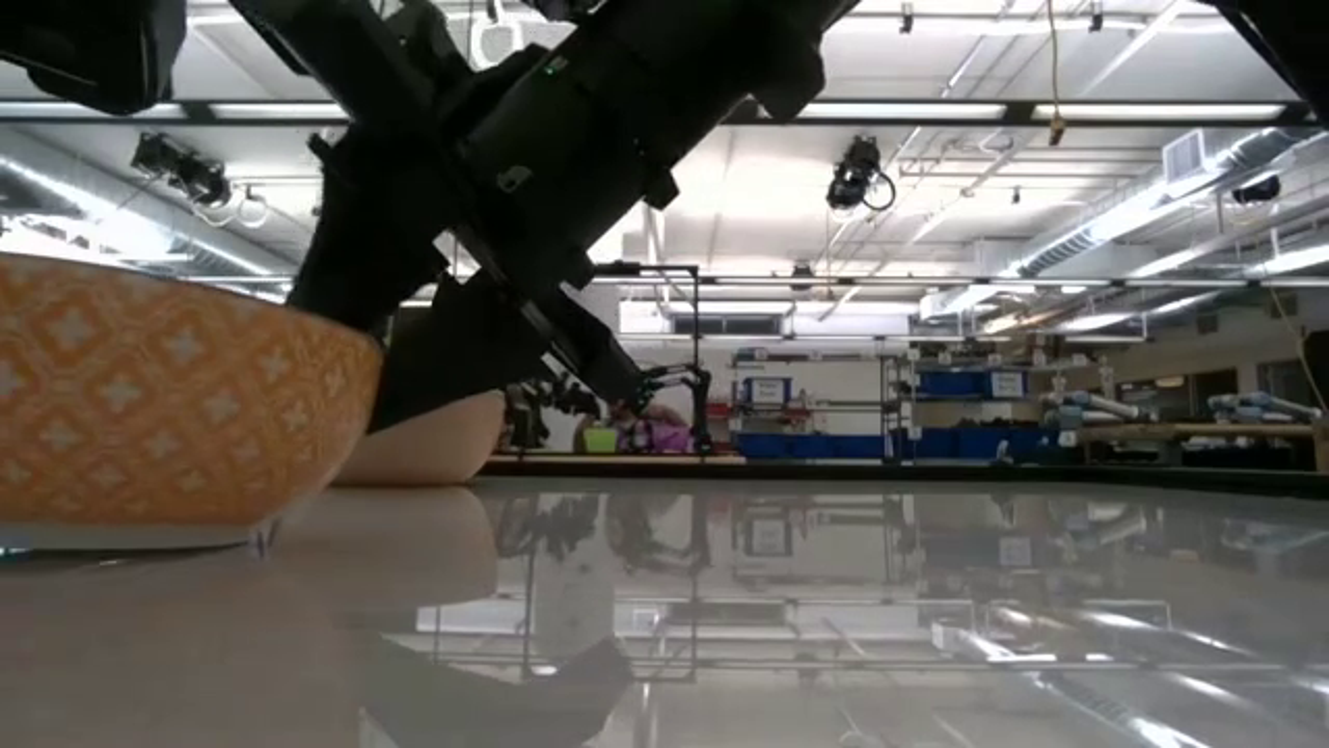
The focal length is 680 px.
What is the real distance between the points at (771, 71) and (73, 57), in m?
0.22
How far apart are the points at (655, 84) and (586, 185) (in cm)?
4.0
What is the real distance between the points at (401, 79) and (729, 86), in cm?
11.9
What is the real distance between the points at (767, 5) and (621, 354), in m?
0.14
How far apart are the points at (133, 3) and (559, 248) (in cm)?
13.0
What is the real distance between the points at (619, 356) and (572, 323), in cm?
2.4
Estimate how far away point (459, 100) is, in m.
0.22
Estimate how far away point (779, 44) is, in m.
0.24
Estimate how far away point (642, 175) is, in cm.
23.0
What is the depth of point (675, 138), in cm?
23.1
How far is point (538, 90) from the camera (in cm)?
21.3
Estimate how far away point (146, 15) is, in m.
0.19
